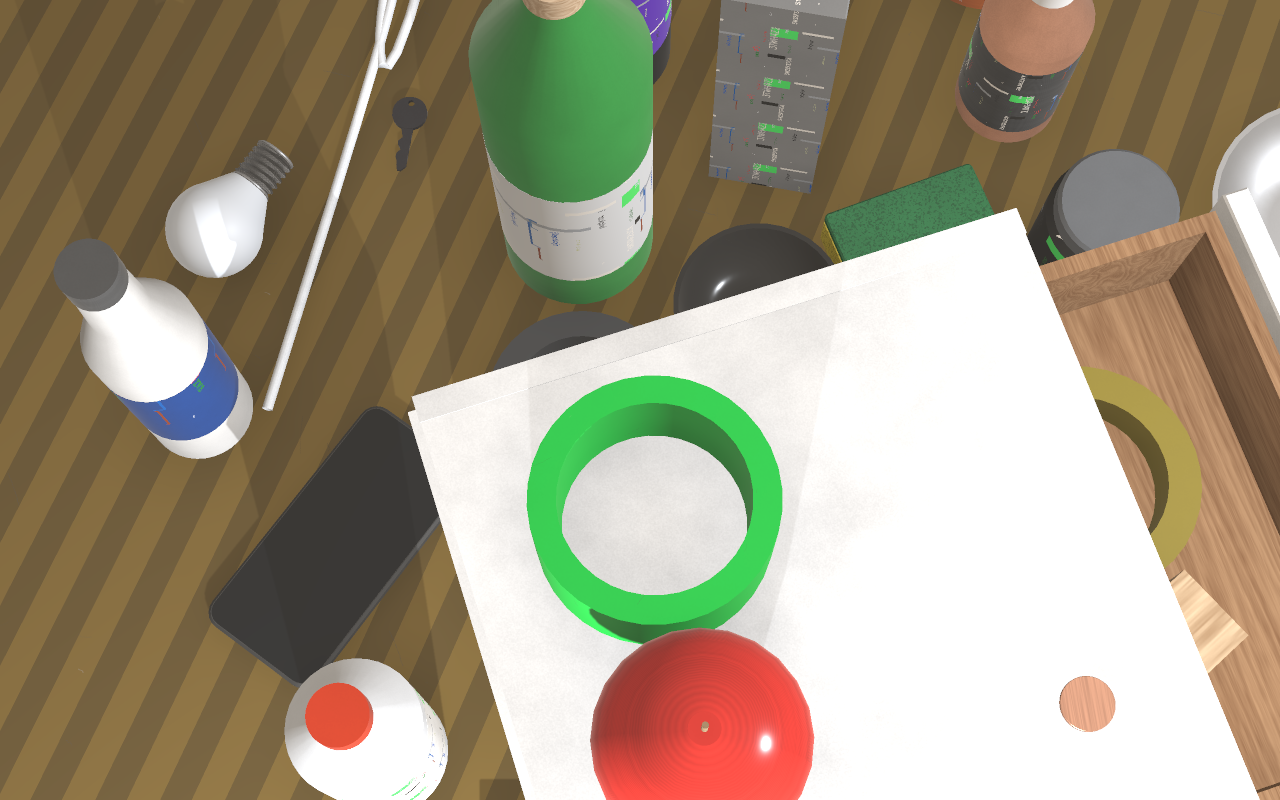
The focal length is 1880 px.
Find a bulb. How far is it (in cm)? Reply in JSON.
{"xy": [225, 215], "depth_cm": 106.5}
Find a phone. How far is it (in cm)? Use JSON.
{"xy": [332, 551], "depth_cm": 105.5}
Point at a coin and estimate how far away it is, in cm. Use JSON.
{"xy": [1087, 704], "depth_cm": 74.4}
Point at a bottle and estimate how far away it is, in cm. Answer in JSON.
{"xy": [155, 353], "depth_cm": 93.1}
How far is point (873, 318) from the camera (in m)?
0.792
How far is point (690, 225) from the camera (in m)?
1.118
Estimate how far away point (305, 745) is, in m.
0.900
